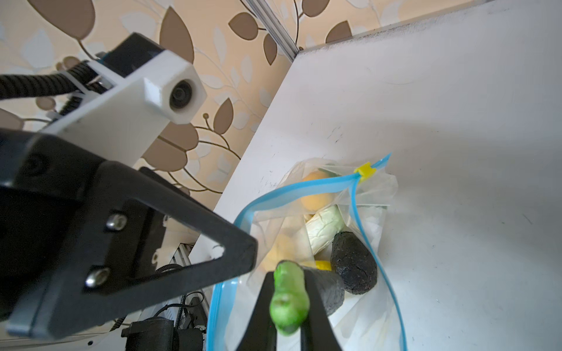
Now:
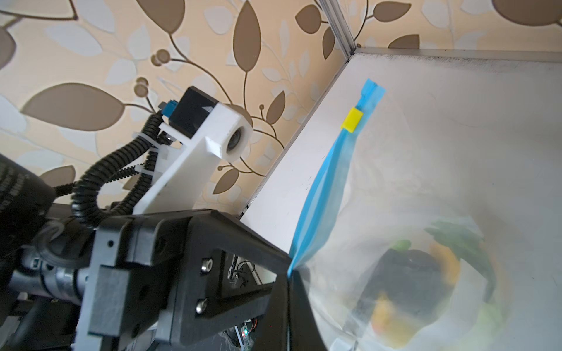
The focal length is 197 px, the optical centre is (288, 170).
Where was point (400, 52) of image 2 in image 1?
[336, 42]
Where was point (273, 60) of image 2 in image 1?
[211, 66]
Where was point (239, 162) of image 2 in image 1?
[188, 179]
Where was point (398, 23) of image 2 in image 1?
[326, 13]
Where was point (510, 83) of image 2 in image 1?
[434, 36]
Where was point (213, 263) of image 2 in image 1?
moved
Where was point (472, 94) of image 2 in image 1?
[403, 56]
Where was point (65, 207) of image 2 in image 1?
moved
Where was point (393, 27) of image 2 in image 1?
[324, 20]
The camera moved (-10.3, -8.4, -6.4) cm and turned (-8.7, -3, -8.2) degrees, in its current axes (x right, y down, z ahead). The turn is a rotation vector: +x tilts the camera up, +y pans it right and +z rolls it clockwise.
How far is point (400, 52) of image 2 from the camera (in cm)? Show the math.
In image 1: (336, 42)
Lens distortion: small, but non-square pixels can throw off triangulation
Depth by eye ~ 56.9 cm
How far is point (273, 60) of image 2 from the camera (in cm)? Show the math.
In image 1: (211, 66)
Lens distortion: small, but non-square pixels can throw off triangulation
Depth by eye ~ 60.2 cm
